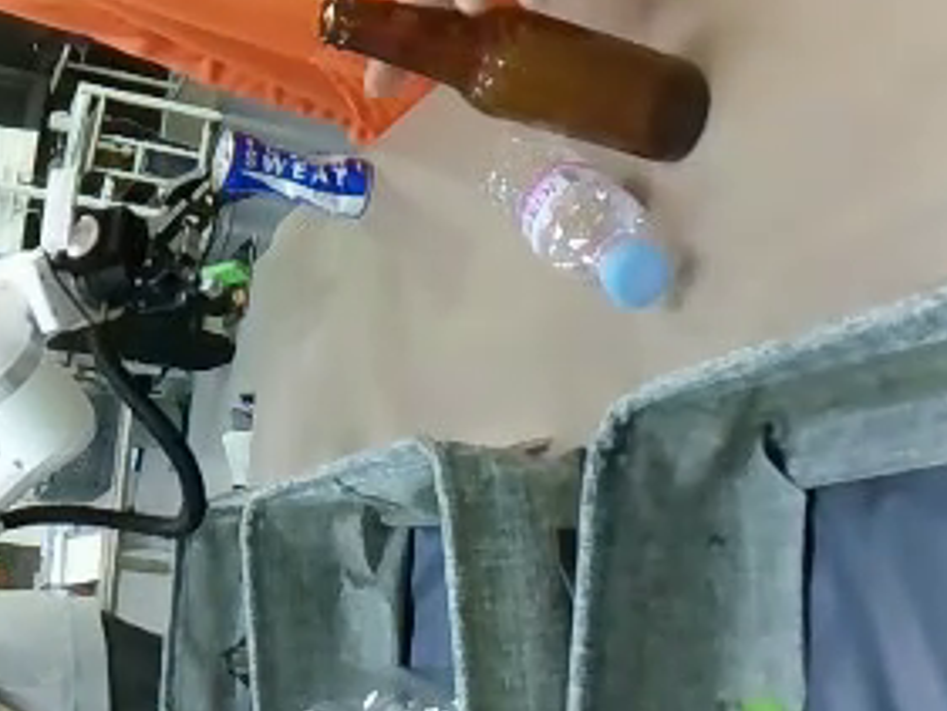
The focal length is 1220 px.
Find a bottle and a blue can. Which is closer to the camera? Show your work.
Bottle: at (540, 72), depth ≈ 54.1 cm
Blue can: at (331, 183), depth ≈ 103.3 cm
Compare the depths: 54.1 < 103.3
Closer to the camera: bottle
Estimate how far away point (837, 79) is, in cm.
48.2
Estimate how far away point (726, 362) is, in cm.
39.6
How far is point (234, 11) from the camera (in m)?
0.917
